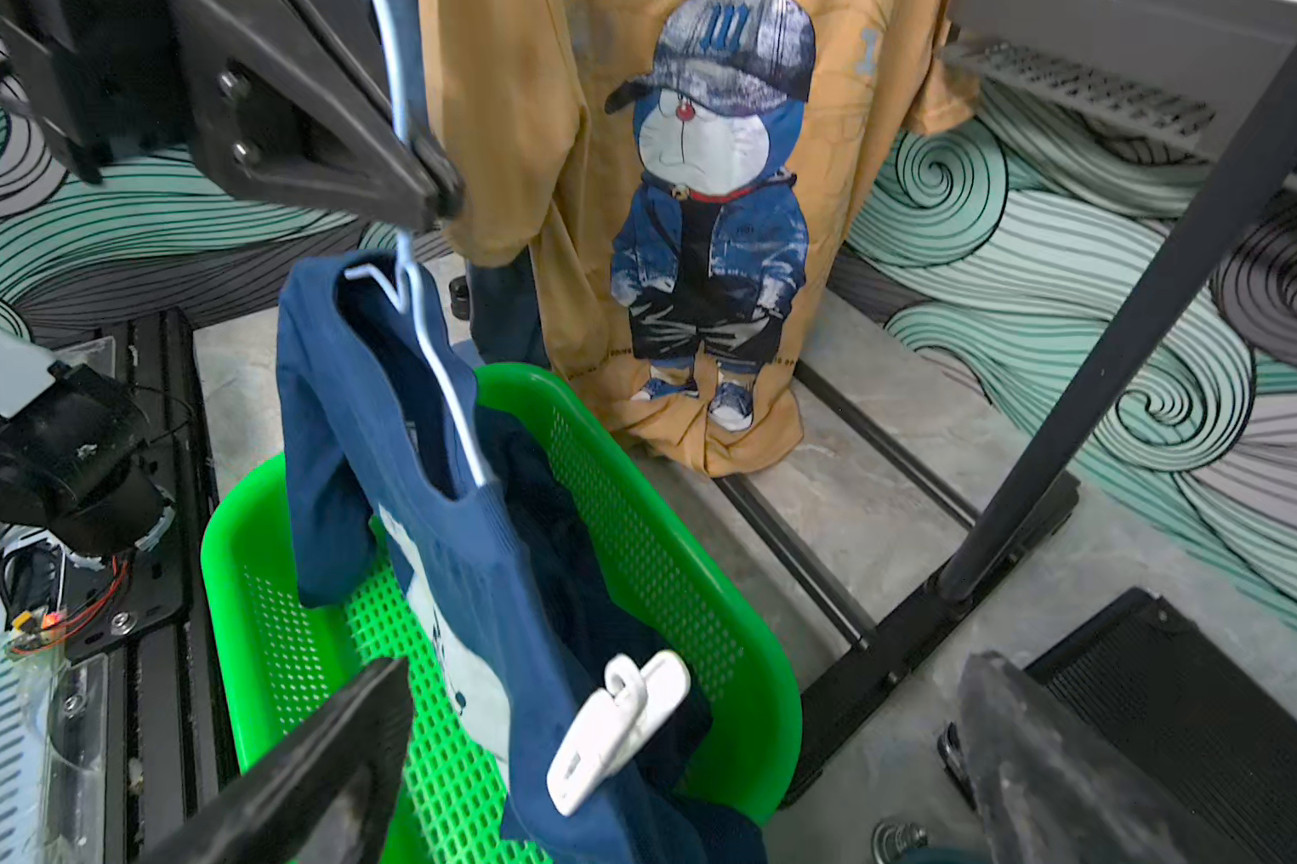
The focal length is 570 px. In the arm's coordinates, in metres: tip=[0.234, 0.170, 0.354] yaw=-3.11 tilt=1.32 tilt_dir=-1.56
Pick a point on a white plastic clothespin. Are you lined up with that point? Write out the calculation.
White plastic clothespin: pixel (620, 717)
Spot straight below the gripper: (640, 851)
Offset right in the picture ≈ -0.008 m
Offset up in the picture ≈ 0.019 m
Picture right, in the arm's axes = (cos(yaw), sin(yaw)) = (cos(-3.11), sin(-3.11)) = (-1.000, -0.032)
Picture up, in the arm's axes = (-sin(yaw), cos(yaw)) = (0.032, -1.000)
Move = offset right * picture right + offset up * picture up = -0.008 * (-1.000, -0.032) + 0.019 * (0.032, -1.000) = (0.009, -0.019) m
Target = tip + move = (0.234, 0.170) + (0.009, -0.019) = (0.243, 0.151) m
Length of the move = sqrt(0.009^2 + (-0.019)^2) = 0.021 m
Lined up (within 0.02 m)? 0.021 >= 0.02, so no
